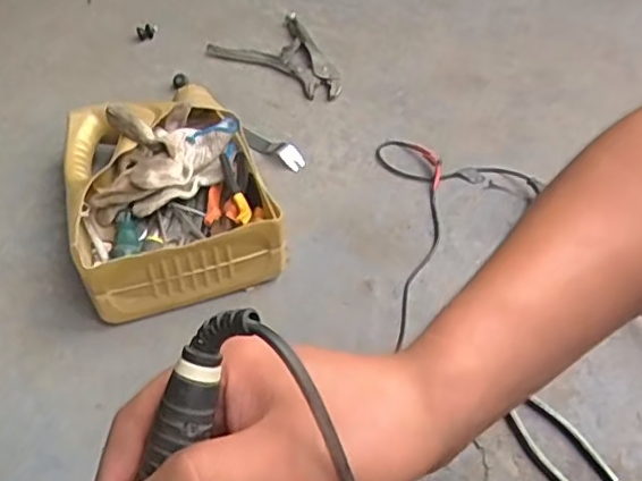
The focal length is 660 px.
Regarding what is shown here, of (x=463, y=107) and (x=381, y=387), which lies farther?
(x=463, y=107)

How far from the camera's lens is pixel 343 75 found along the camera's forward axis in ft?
3.096

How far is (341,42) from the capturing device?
1059mm

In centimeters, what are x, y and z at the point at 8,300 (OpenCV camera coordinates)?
(-33.3, 6.3, 69.9)

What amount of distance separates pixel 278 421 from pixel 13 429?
487 millimetres

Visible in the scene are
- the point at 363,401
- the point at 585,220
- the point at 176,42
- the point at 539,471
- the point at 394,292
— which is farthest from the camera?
the point at 176,42

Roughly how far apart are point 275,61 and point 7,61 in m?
0.402

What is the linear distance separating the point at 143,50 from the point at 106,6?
0.154 m

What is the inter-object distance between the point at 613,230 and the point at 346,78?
0.711 metres

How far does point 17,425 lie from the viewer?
605 millimetres

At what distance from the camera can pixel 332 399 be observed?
0.225 m

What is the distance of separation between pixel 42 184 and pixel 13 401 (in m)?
0.302

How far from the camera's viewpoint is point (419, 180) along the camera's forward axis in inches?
32.86

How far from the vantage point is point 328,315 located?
2.300ft

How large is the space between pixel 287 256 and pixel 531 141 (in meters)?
0.404

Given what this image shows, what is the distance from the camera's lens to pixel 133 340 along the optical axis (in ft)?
2.188

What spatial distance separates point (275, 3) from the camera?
3.701 ft

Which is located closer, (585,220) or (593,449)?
(585,220)

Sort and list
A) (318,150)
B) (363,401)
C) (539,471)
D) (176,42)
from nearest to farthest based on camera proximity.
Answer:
(363,401) < (539,471) < (318,150) < (176,42)

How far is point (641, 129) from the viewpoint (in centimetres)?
30.4

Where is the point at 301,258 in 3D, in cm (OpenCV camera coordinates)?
(-2.3, 2.0, 74.7)

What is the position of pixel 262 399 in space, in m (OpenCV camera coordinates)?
(-0.020, 0.053, 0.220)

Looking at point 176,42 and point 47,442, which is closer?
point 47,442
